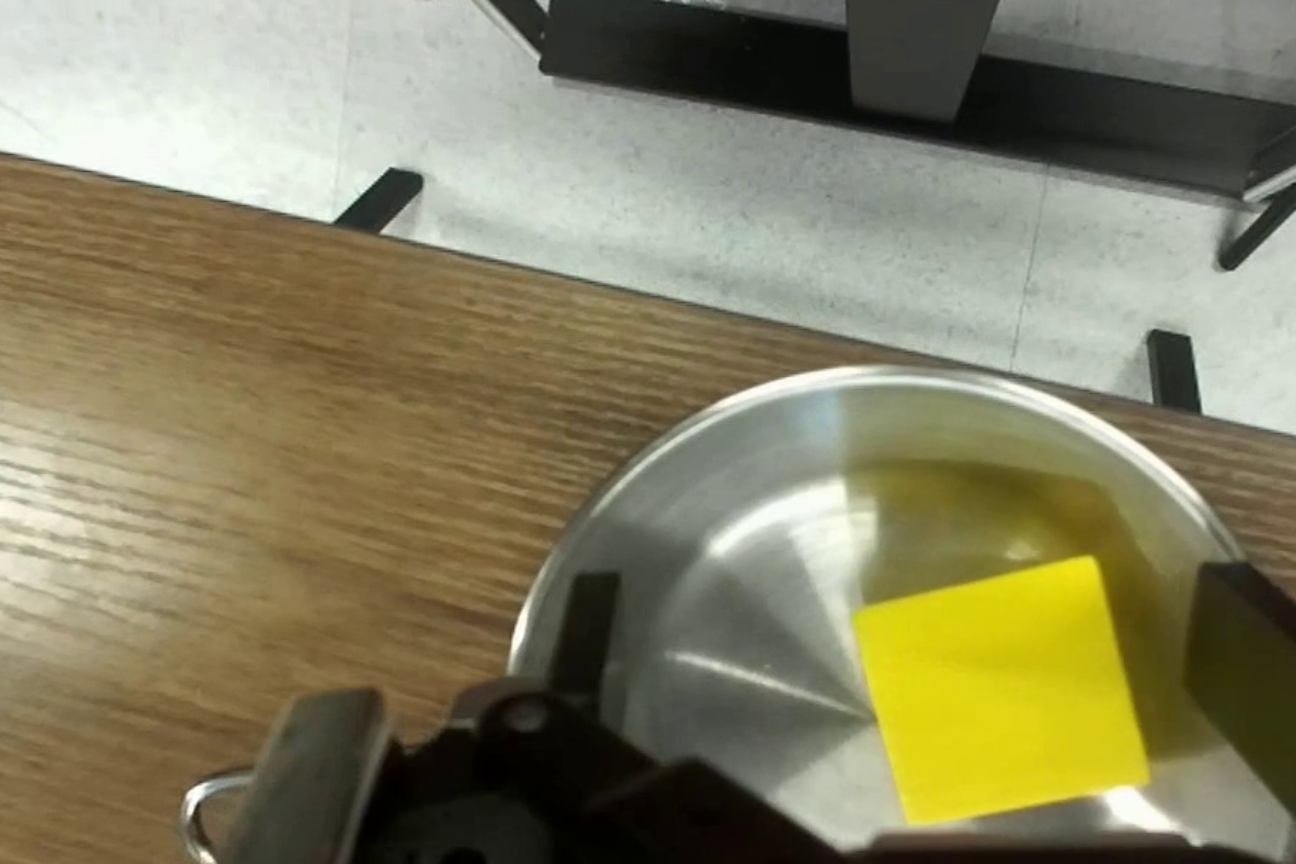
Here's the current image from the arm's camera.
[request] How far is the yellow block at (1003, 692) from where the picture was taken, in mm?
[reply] 174 mm.
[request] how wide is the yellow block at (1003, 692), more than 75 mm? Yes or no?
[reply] No.
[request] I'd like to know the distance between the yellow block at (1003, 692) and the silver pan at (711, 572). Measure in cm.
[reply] 5.8 cm.
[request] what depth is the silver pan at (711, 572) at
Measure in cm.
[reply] 20.0 cm.
